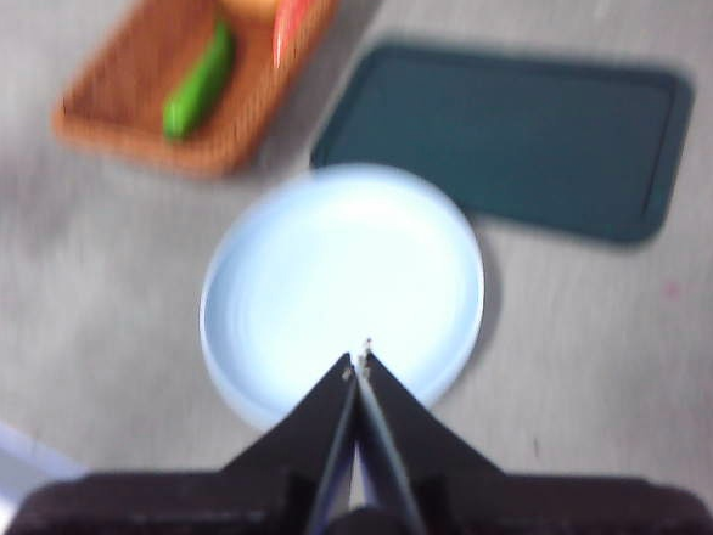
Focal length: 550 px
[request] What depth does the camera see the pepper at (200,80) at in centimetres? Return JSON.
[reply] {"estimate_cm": 48.1}
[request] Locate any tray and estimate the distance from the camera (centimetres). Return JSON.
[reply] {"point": [506, 135], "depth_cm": 42.6}
